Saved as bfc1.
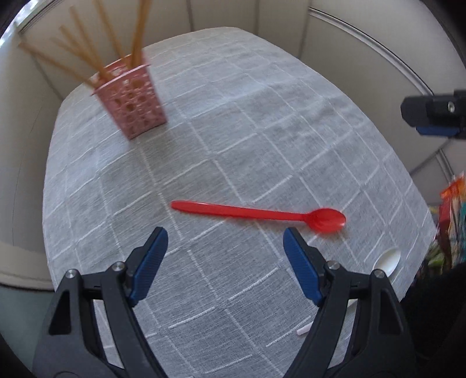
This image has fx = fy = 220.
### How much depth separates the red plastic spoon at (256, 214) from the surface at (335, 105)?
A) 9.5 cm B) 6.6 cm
B) 6.6 cm

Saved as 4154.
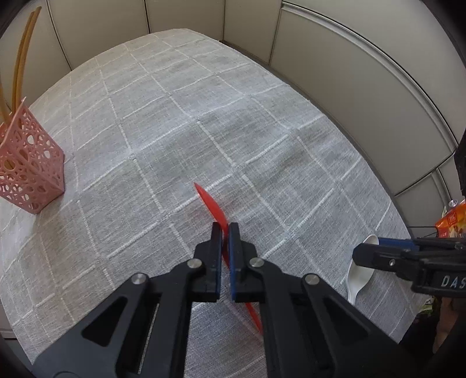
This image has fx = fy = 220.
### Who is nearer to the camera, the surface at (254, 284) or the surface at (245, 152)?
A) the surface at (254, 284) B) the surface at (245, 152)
A) the surface at (254, 284)

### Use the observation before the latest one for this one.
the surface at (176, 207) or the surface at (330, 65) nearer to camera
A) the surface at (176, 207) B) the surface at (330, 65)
A) the surface at (176, 207)

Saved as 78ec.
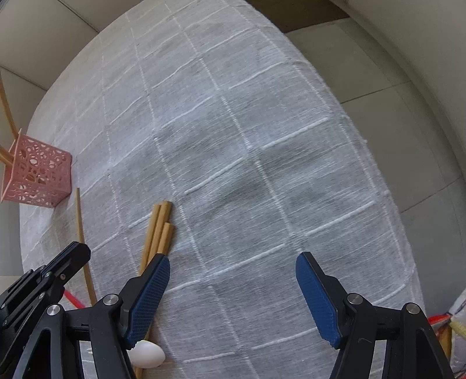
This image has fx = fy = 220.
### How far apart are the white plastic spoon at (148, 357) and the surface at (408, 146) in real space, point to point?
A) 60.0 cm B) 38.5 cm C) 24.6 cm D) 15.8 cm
A) 60.0 cm

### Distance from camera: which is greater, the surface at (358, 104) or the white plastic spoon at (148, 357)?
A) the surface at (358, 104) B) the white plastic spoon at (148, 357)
A) the surface at (358, 104)

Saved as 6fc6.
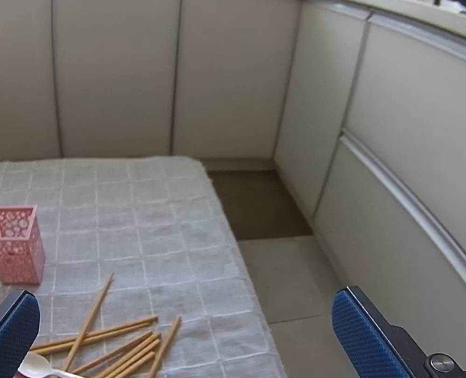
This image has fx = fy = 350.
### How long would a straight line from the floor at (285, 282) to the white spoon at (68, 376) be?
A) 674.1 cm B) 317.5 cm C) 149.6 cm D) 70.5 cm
D) 70.5 cm

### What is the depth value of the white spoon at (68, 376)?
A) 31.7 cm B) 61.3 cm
A) 31.7 cm

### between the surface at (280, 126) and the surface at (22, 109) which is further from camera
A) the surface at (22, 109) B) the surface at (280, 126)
B) the surface at (280, 126)

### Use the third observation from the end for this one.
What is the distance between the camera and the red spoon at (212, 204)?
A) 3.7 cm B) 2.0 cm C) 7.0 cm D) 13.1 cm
D) 13.1 cm

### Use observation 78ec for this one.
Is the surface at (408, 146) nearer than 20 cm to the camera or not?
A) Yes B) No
B) No

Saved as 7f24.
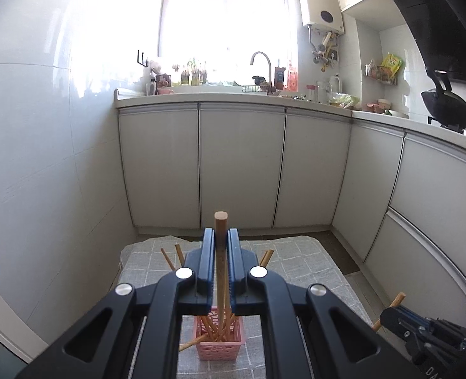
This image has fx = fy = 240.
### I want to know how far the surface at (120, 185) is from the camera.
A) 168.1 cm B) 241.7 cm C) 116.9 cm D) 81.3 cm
D) 81.3 cm

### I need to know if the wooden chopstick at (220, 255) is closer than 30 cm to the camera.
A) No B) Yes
B) Yes

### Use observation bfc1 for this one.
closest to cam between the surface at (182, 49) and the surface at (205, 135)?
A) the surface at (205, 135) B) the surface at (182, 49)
A) the surface at (205, 135)

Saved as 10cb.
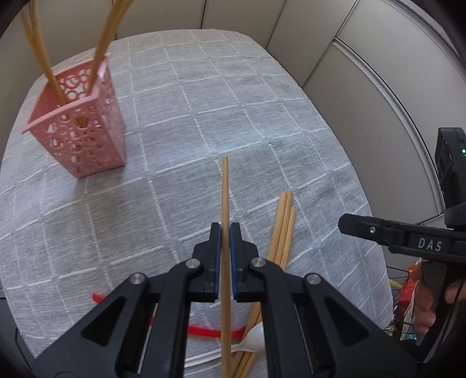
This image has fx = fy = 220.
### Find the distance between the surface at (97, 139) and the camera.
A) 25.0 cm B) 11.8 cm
B) 11.8 cm

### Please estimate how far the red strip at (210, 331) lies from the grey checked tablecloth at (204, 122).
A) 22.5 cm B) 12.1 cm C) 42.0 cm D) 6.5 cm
A) 22.5 cm

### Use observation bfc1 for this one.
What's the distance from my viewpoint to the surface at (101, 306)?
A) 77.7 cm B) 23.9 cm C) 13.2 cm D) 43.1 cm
C) 13.2 cm

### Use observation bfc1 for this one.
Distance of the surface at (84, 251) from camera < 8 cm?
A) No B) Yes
A) No

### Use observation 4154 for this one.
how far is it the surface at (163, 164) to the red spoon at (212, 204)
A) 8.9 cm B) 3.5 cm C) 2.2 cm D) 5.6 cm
D) 5.6 cm

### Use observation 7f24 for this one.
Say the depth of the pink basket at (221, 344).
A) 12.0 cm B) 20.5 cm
B) 20.5 cm

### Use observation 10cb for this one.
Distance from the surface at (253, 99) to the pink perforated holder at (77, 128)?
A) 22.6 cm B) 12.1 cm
A) 22.6 cm

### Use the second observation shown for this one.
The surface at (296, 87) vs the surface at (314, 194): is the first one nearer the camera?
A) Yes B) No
B) No

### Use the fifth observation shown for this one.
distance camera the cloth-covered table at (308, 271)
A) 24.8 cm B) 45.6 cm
B) 45.6 cm

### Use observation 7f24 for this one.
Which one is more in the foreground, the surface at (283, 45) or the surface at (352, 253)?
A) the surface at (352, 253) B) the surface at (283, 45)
A) the surface at (352, 253)

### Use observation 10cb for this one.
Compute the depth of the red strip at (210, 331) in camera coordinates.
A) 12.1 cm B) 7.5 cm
A) 12.1 cm

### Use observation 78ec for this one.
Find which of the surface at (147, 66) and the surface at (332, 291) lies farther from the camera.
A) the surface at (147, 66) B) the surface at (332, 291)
A) the surface at (147, 66)

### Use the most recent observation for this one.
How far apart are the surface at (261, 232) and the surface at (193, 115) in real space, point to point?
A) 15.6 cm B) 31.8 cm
A) 15.6 cm

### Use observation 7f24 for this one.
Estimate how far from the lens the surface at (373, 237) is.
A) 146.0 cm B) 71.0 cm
B) 71.0 cm

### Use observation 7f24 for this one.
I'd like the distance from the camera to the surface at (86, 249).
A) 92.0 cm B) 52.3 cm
B) 52.3 cm

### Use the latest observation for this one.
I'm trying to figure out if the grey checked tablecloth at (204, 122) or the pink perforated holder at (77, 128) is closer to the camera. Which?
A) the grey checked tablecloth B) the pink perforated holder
B) the pink perforated holder

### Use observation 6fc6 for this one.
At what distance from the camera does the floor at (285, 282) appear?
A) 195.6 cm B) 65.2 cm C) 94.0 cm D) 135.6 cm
C) 94.0 cm

